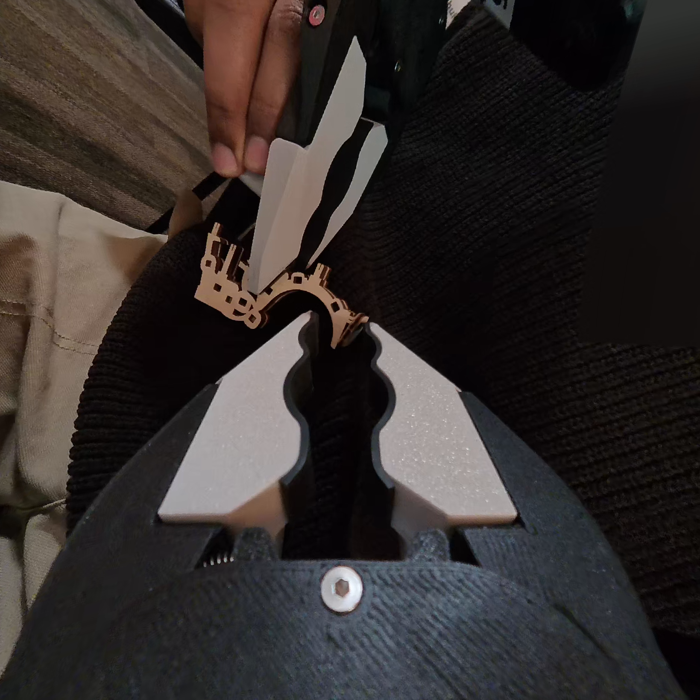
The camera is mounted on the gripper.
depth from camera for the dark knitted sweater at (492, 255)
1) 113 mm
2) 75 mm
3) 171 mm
3

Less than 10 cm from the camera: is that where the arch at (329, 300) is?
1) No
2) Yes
1

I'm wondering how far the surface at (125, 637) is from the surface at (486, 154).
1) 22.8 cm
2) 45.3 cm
1

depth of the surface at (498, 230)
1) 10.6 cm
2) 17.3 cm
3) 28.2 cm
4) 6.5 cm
2

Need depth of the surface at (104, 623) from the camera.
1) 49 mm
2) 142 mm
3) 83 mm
1

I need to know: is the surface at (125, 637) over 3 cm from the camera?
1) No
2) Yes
2

